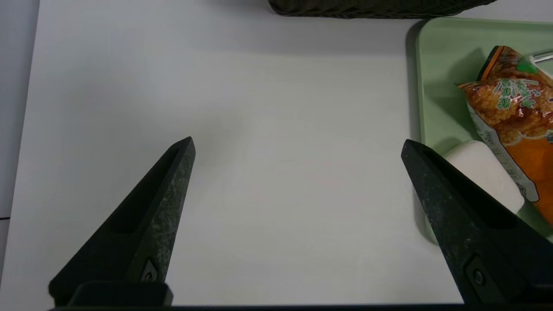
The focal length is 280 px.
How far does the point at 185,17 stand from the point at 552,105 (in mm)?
382

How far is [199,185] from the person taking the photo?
29.1 centimetres

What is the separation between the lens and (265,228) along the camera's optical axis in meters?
0.29

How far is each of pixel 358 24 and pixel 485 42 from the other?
6.25 inches

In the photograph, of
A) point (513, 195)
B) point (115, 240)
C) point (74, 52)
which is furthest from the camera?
point (74, 52)

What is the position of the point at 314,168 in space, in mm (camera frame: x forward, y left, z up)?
(301, -41, -12)

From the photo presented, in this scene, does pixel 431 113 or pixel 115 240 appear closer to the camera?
pixel 115 240

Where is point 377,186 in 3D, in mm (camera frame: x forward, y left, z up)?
(303, -111, -32)

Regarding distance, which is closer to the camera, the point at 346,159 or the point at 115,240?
the point at 115,240

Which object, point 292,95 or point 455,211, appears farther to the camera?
point 292,95

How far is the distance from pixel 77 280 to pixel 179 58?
0.953 ft

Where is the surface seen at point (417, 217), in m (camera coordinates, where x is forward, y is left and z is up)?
(0.301, -0.153, -0.065)

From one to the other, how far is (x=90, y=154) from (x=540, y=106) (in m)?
0.44

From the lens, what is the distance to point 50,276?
268mm

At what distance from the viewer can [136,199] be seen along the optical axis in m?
0.09

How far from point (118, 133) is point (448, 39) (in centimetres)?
39.6

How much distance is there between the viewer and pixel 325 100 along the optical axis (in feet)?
1.03

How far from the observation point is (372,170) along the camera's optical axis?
1.002 feet

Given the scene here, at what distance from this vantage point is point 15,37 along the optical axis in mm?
282

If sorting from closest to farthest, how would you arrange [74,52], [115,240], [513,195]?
1. [115,240]
2. [513,195]
3. [74,52]

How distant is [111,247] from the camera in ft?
0.23

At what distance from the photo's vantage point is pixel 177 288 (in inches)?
10.82

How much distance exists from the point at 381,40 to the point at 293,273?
28.2 centimetres
